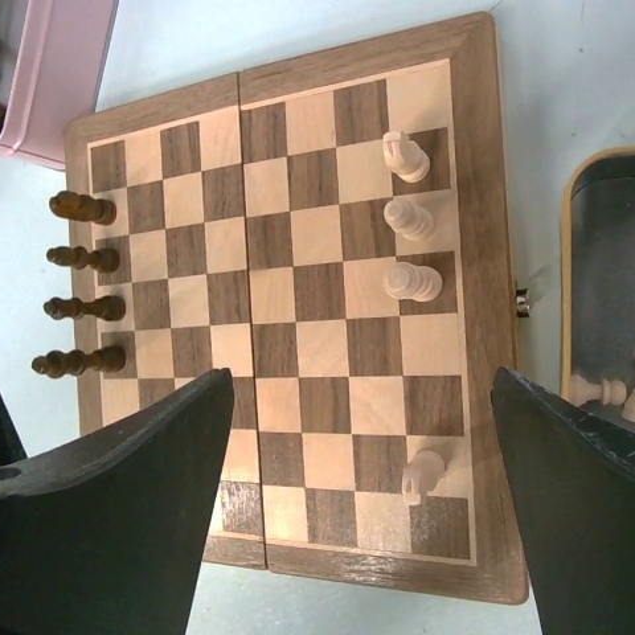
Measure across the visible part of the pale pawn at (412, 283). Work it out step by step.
Physical size: about 1.5 cm
Edge pixels: (412, 299), (414, 265)
Size in pixels = sqrt((414 - 412)^2 + (299 - 265)^2) = 34 px
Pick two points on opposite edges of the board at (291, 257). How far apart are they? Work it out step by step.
Physical size: about 28.1 cm
Edge pixels: (282, 62), (308, 575)
Size in pixels = sqrt((308 - 282)^2 + (575 - 62)^2) = 514 px
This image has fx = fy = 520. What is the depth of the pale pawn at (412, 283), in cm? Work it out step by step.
Distance = focal length * physical size / size in pixels = 520 * 1.5 / 34 = 22.9 cm
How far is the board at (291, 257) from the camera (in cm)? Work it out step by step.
Distance = focal length * physical size / size in pixels = 520 * 28.1 / 514 = 28.4 cm
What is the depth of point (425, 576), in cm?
26.0
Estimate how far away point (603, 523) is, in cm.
8.0
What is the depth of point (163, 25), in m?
0.341
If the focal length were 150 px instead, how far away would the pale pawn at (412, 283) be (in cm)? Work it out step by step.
Distance = focal length * physical size / size in pixels = 150 * 1.5 / 34 = 6.6 cm
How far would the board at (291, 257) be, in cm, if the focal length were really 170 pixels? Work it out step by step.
Distance = focal length * physical size / size in pixels = 170 * 28.1 / 514 = 9.3 cm
